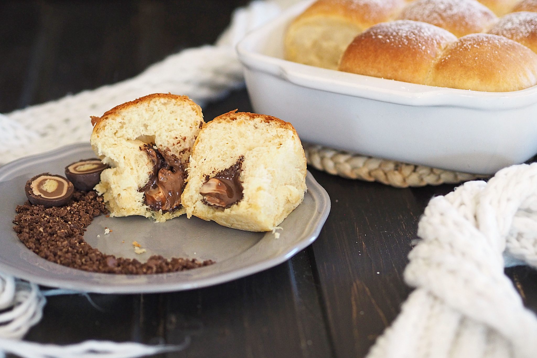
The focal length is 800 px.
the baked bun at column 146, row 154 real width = 7 cm
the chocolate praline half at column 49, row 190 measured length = 3 cm
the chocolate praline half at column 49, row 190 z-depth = 44 cm
